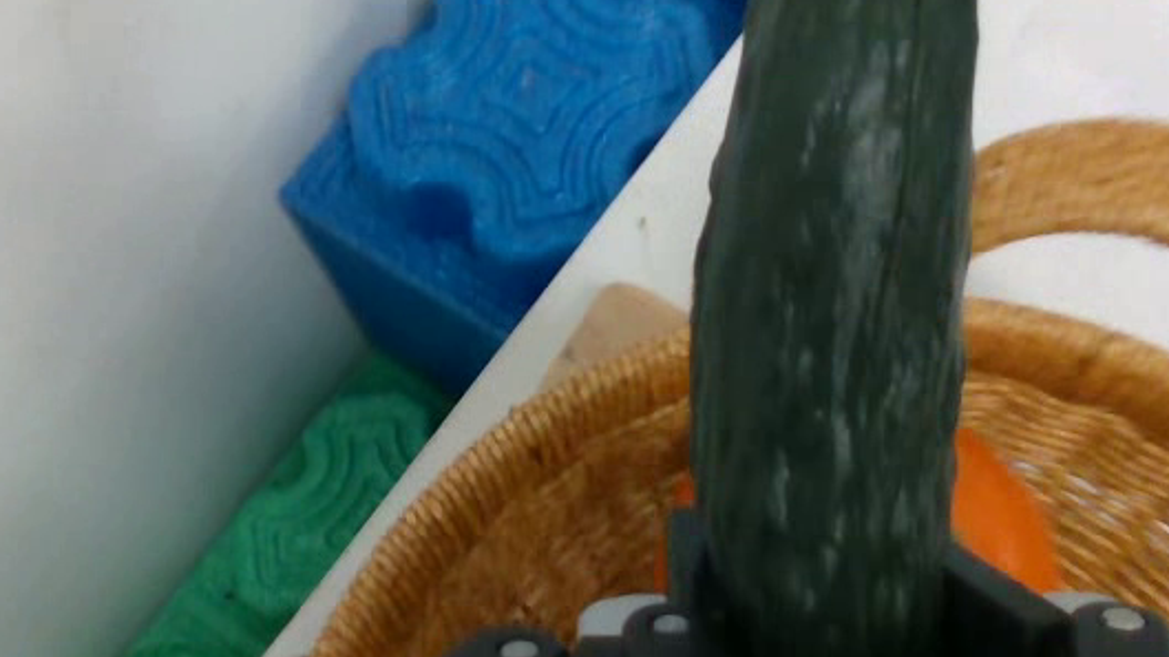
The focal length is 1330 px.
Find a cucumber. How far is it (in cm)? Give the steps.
Location: (838, 341)
Opposite edges: (691, 330), (963, 343)
Size in the image = √((963 − 691)² + (343 − 330)²) = 272 px
Actual size ≈ 3.1 cm
Distance = focal length × actual size ÷ size in the image = 1330 × 3.1 ÷ 272 = 15.2 cm
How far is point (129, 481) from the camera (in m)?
0.562
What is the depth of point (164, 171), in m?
0.479
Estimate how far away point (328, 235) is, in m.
0.535
